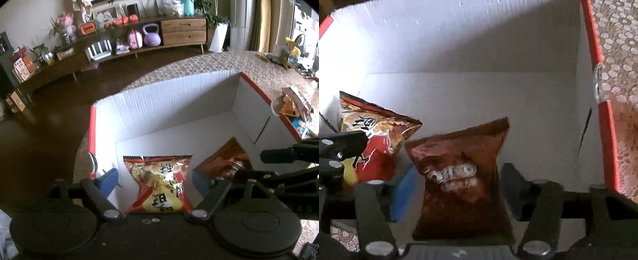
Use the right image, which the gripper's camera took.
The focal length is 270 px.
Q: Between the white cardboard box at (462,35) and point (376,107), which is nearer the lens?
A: point (376,107)
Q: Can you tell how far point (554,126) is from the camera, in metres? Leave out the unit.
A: 0.254
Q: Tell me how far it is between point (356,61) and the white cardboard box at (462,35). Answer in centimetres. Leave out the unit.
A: 15.0
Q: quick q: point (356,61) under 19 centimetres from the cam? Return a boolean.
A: false
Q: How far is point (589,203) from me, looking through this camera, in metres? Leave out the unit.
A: 0.083
